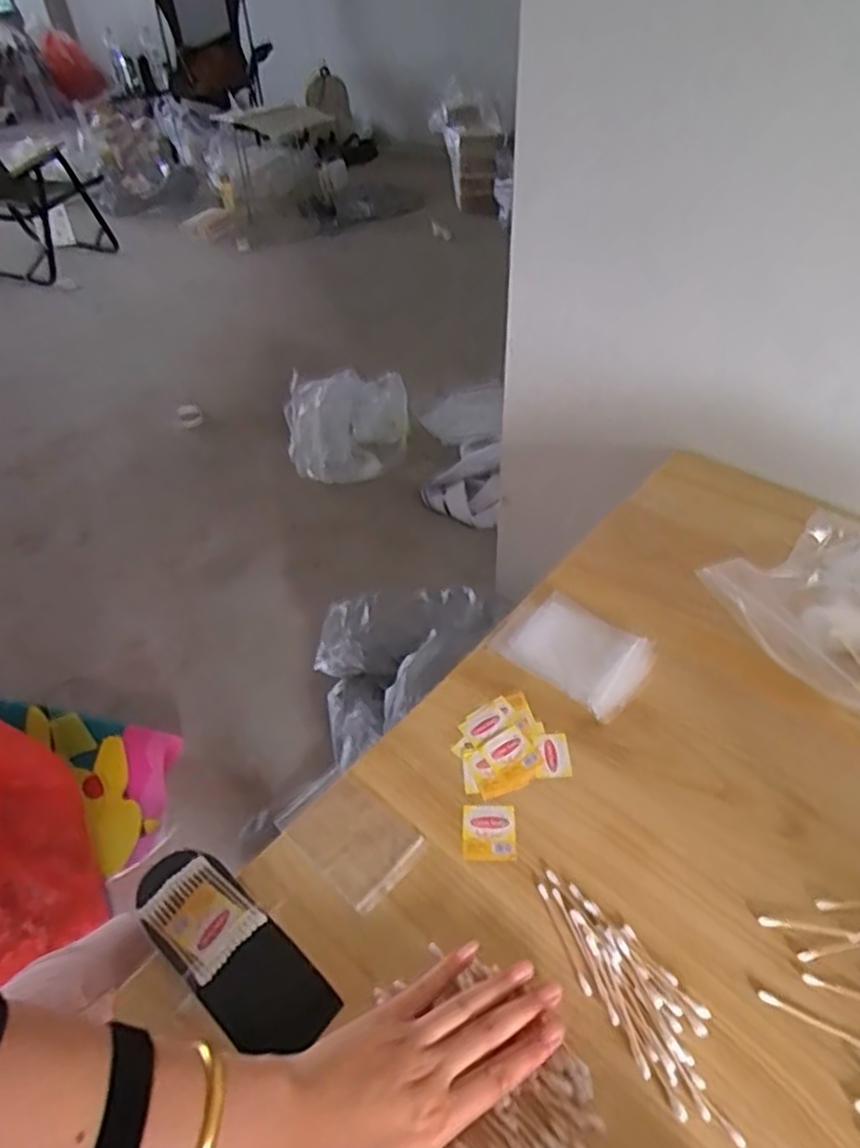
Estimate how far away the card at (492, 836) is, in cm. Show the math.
Edges: (489, 804), (489, 862)
True size ≈ 4.3 cm
Size in the image = 862 − 804 = 58 px
Focal length ≈ 700 px
Distance = focal length × true size / size in the image = 700 × 4.3 / 58 = 51.9 cm
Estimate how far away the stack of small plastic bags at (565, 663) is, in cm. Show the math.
Edges: (515, 610), (637, 692)
True size ≈ 13.0 cm
Size in the image = √((637 − 515)² + (692 − 610)²) = 147 px
Distance = focal length × true size / size in the image = 700 × 13.0 / 147 = 61.9 cm
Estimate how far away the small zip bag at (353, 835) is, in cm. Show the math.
Edges: (313, 798), (398, 884)
True size ≈ 9.1 cm
Size in the image = √((398 − 313)² + (884 − 798)²) = 121 px
Distance = focal length × true size / size in the image = 700 × 9.1 / 121 = 52.6 cm
